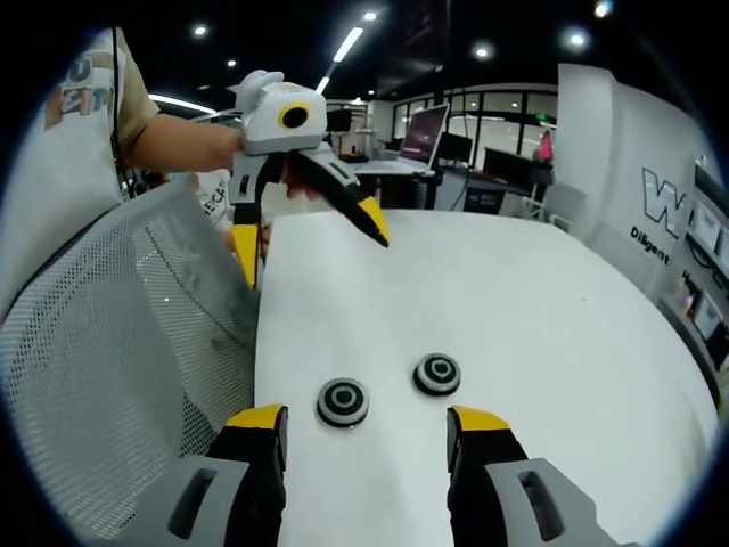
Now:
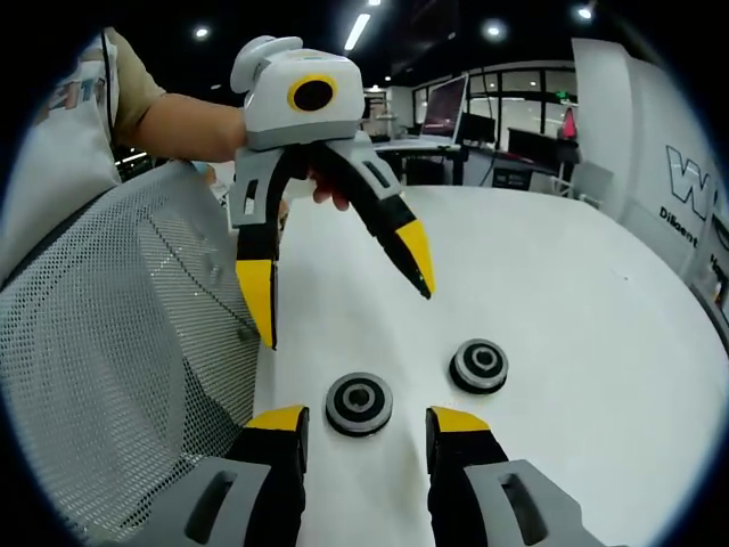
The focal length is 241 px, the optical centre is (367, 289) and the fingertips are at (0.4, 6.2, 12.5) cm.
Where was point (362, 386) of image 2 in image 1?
[346, 388]
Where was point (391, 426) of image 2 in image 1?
[368, 419]
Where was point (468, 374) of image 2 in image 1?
[428, 380]
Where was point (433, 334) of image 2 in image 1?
[400, 346]
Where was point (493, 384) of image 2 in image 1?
[448, 388]
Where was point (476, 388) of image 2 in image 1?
[435, 391]
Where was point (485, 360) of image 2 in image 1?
[442, 370]
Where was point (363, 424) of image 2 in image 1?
[347, 417]
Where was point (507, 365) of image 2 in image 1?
[460, 374]
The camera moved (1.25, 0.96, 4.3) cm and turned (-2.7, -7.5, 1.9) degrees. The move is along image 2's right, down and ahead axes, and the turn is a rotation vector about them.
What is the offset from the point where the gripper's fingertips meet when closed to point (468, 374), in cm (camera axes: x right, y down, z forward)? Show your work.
Same point in image 1: (428, 380)
Lens distortion: too large to triangulate
Depth ≈ 14.7 cm
Right of the camera ≈ 6.9 cm
Down from the camera ≈ 5.8 cm
Offset = (right, down, depth) - fingertips = (6.9, 5.8, 14.7) - (0.4, 6.2, 12.5) = (6.5, -0.4, 2.2) cm
Is that point where the fingertips would close? no
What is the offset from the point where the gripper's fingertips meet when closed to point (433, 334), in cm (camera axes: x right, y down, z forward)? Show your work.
Same point in image 1: (400, 346)
Lens distortion: small
With the camera's turn undone = (400, 346) rotated by (2.7, 7.5, -1.9) degrees = (434, 334)
Parallax in x = 434 - 433 = 1 px, too small to triangulate
Depth ≈ 20.0 cm
Right of the camera ≈ 5.7 cm
Down from the camera ≈ 3.9 cm
Offset = (right, down, depth) - fingertips = (5.7, 3.9, 20.0) - (0.4, 6.2, 12.5) = (5.3, -2.3, 7.5) cm
Is that point where the fingertips would close? no
